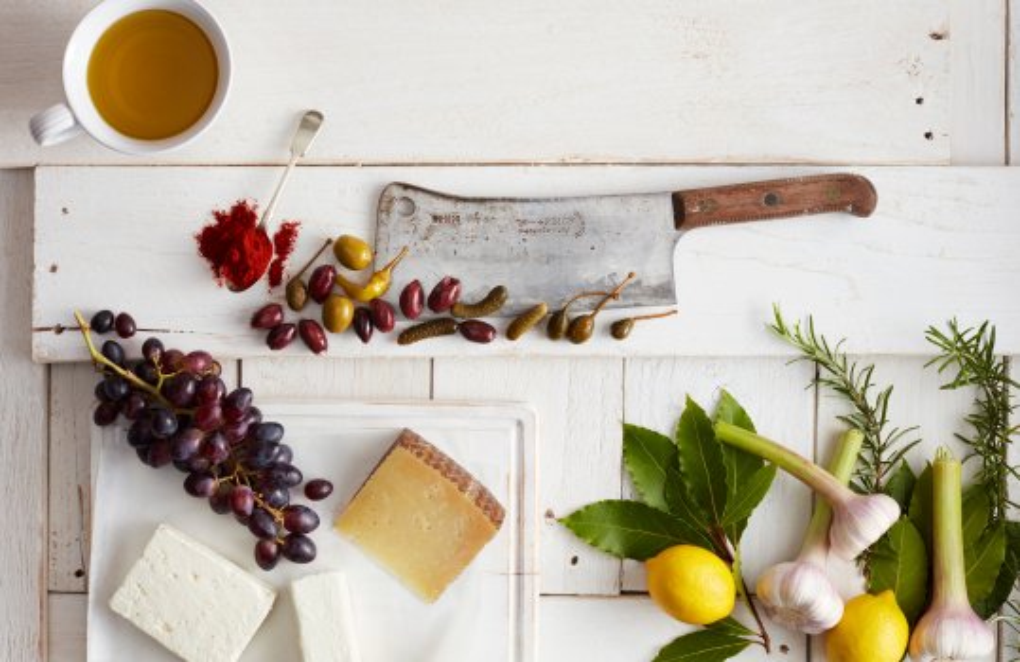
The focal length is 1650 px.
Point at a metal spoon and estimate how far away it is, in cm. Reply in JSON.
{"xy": [294, 156], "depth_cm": 108.6}
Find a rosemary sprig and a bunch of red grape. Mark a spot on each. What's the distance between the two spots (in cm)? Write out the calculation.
Rosemary sprig: pixel (986, 403), depth ≈ 110.5 cm
Bunch of red grape: pixel (211, 443), depth ≈ 104.2 cm
Offset across the image ≈ 50.7 cm
Depth offset = 110.5 − 104.2 = 6.3 cm
Distance = √(offset across the image² + depth offset²) = √(50.7² + 6.3²) = 51.1 cm
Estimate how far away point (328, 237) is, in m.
1.097
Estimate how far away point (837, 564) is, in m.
1.097
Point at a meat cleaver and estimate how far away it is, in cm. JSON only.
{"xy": [583, 235], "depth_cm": 108.7}
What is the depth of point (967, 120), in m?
1.115
